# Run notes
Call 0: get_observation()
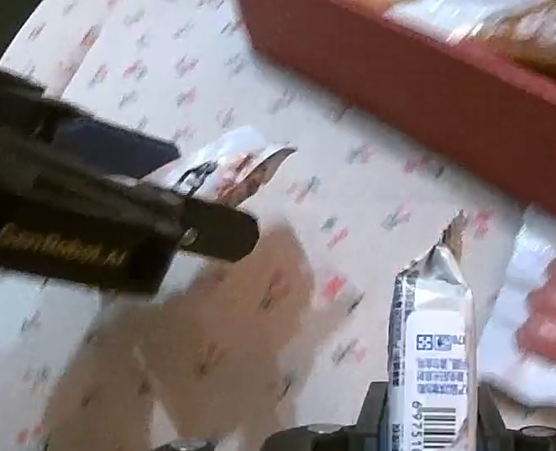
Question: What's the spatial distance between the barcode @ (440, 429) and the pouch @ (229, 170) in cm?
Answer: The straight-line distance between the barcode @ (440, 429) and the pouch @ (229, 170) is 14.8 cm.

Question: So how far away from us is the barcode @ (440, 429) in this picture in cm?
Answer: Measured from the camera, the barcode @ (440, 429) is 9.6 cm away.

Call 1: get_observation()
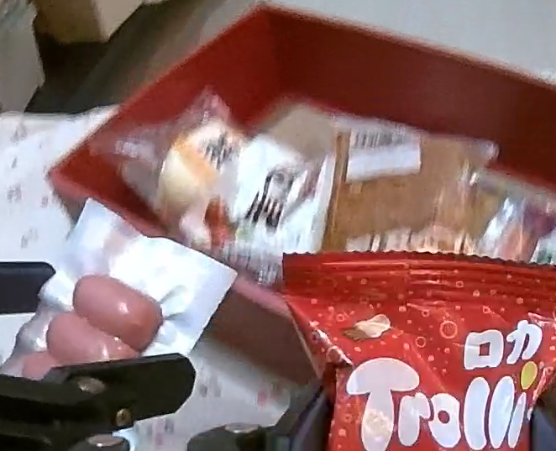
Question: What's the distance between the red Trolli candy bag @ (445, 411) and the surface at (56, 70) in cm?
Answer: Measured in 3D, the distance from the red Trolli candy bag @ (445, 411) to the surface at (56, 70) is 82.7 cm.

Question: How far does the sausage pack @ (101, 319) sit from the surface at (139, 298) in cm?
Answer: Measured point to point, the surface at (139, 298) and the sausage pack @ (101, 319) are 1.5 cm apart.

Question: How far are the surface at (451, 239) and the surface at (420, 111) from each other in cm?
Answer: Taking depth into account, the surface at (451, 239) and the surface at (420, 111) are 13.8 cm apart.

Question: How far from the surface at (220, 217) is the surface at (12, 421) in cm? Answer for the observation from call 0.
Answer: The surface at (220, 217) lies at a distance from the surface at (12, 421) of about 15.1 cm.

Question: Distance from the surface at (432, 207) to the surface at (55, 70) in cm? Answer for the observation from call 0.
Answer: From the surface at (55, 70) to the surface at (432, 207) it is 27.0 cm.

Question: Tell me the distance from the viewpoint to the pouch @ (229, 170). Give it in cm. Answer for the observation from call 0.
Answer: Relative to the camera, the pouch @ (229, 170) sits at a depth of 22.7 cm.

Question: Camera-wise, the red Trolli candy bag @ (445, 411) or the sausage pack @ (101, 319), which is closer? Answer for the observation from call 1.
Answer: Between the sausage pack @ (101, 319) and the red Trolli candy bag @ (445, 411), the nearer to the camera turns out to be the red Trolli candy bag.

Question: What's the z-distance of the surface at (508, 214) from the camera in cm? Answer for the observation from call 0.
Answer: From the lens, the surface at (508, 214) is about 26.3 cm away.

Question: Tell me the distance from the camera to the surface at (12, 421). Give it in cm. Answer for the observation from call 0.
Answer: From where the picture was taken, the surface at (12, 421) is about 25.8 cm away.

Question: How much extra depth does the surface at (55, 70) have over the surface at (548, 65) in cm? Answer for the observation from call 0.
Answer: How much farther the surface at (55, 70) is than the surface at (548, 65) from the camera: 16.5 cm.

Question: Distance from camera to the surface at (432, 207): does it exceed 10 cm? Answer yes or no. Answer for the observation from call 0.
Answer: yes

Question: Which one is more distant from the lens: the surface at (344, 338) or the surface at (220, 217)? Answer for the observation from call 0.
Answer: Seen from the camera, of the surface at (344, 338) and the surface at (220, 217) the further one is the surface at (344, 338).

